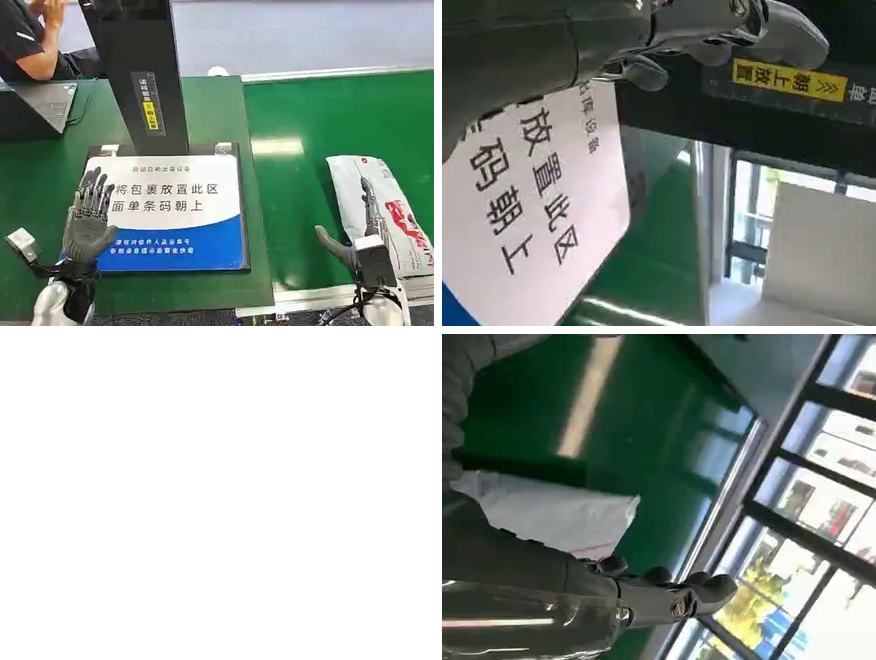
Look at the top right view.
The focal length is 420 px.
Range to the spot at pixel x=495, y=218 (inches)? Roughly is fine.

11 in

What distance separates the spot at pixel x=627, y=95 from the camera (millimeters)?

387 mm

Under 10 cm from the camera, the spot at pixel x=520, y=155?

no

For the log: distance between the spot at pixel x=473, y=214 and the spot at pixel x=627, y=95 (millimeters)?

171 mm

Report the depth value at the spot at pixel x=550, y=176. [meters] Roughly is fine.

0.33 m

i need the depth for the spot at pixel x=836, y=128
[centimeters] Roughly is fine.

31 cm

